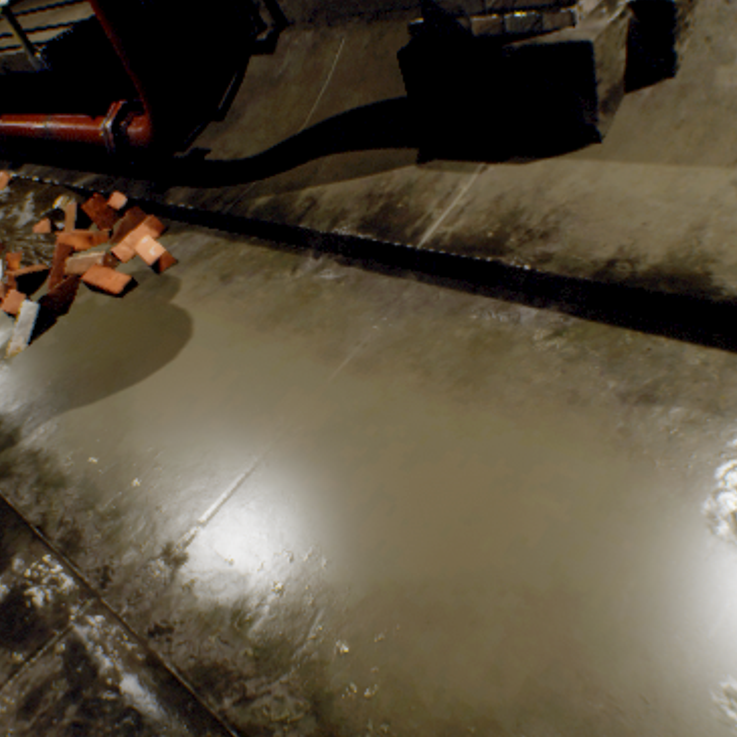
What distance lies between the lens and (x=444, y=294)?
2491 mm

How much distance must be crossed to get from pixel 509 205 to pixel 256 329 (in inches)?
44.4

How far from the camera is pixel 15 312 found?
3.35m

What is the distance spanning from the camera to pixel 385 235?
267 cm

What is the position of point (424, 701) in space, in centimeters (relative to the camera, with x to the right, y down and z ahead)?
(12, 76, 150)

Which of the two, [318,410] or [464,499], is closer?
[464,499]

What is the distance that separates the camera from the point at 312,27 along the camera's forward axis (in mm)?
3819

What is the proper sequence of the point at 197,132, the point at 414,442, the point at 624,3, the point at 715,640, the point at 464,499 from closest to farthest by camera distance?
the point at 715,640
the point at 464,499
the point at 414,442
the point at 624,3
the point at 197,132

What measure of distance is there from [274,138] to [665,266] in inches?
91.9

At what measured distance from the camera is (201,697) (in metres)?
1.66

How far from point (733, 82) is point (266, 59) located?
2.67 m

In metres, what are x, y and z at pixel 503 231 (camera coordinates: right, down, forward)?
(0.49, -0.51, 2.42)

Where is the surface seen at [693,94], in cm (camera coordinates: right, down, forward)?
(116, -99, 241)

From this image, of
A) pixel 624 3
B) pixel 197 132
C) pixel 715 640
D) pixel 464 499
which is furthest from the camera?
pixel 197 132

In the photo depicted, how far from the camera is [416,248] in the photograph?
255cm

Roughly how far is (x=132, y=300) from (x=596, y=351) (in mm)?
2245

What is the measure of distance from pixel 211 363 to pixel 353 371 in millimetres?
664

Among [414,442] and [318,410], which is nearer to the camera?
[414,442]

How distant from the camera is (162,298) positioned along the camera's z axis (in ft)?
10.3

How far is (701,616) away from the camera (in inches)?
58.2

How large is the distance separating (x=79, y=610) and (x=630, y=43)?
271 centimetres

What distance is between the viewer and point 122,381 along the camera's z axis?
9.02 ft

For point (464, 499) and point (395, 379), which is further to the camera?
point (395, 379)
